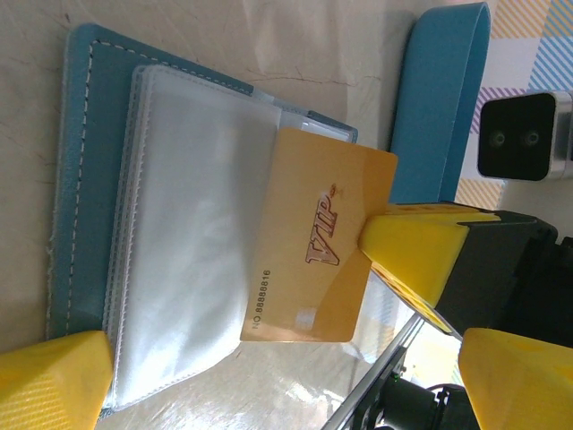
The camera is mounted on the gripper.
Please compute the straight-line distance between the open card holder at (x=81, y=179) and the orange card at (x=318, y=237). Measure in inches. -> Approx. 3.5in.
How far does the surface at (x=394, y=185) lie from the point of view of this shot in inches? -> Approx. 10.4in.
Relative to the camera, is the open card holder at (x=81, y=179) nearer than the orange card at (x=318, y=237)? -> Yes.
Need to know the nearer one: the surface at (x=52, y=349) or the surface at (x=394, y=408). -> The surface at (x=52, y=349).
